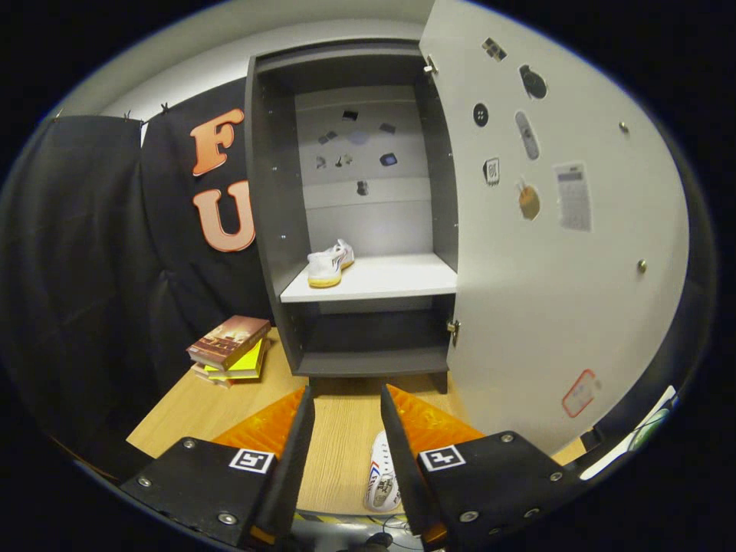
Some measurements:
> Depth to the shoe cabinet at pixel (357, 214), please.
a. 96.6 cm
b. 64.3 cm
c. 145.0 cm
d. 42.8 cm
b
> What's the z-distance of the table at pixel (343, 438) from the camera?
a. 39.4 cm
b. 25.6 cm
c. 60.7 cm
a
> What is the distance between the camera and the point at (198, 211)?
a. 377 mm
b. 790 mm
b
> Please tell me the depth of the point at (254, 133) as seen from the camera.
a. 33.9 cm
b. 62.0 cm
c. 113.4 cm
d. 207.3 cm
a
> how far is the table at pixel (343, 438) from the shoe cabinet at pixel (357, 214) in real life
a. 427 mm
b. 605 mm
b
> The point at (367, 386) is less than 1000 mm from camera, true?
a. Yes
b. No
a
